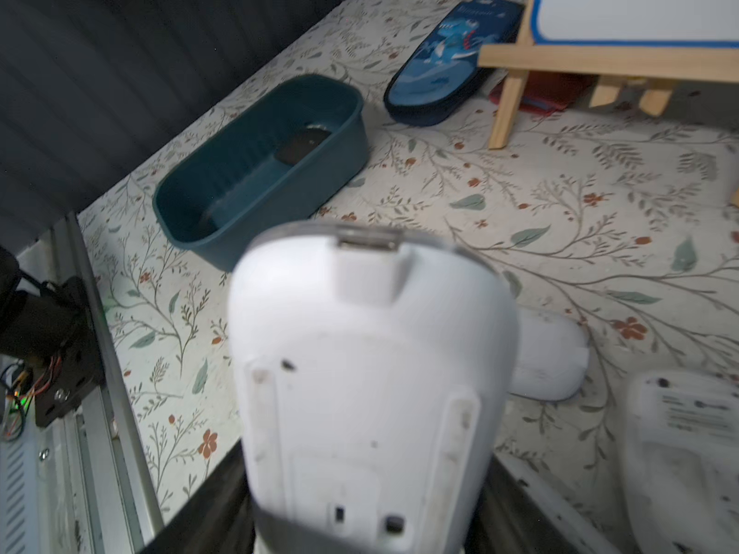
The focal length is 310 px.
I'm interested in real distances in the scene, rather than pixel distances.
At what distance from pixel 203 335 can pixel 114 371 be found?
0.109 metres

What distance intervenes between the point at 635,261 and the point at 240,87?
0.662 m

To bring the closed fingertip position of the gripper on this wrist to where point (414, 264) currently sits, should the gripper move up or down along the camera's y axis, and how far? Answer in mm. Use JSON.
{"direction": "up", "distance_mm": 51}

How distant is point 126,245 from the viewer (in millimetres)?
432

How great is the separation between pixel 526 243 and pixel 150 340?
37.7 centimetres

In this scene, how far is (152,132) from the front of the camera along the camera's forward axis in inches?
22.51

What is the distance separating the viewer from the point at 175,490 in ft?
0.779

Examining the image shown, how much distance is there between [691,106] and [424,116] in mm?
232

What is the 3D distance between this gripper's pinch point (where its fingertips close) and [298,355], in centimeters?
6.0

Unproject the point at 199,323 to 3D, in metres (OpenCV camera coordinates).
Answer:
(-0.176, 0.044, 0.317)

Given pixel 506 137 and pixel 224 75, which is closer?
pixel 506 137

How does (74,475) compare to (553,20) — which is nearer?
(553,20)

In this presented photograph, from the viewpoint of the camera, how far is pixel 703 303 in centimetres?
20.0

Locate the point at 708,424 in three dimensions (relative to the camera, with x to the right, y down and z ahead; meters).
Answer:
(0.160, 0.065, 0.152)

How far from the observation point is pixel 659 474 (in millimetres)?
147

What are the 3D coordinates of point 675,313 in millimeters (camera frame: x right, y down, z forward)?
(193, 21, 202)

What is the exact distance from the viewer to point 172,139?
598 millimetres

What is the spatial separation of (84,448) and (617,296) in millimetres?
457

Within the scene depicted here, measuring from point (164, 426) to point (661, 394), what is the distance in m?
0.351

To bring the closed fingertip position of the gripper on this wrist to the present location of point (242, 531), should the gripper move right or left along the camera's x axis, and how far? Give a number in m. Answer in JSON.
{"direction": "left", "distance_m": 0.027}

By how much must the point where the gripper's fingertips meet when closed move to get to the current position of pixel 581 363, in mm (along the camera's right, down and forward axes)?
(122, -4, 84)

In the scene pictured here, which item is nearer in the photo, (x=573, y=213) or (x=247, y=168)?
(x=573, y=213)

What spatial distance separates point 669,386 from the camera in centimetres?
16.5

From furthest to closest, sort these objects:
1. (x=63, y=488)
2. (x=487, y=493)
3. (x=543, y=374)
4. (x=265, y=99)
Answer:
(x=265, y=99), (x=63, y=488), (x=543, y=374), (x=487, y=493)

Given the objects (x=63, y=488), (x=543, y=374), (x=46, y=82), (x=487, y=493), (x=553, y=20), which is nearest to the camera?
(x=487, y=493)

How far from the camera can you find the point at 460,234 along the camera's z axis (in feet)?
0.915

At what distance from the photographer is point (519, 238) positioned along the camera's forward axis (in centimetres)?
25.9
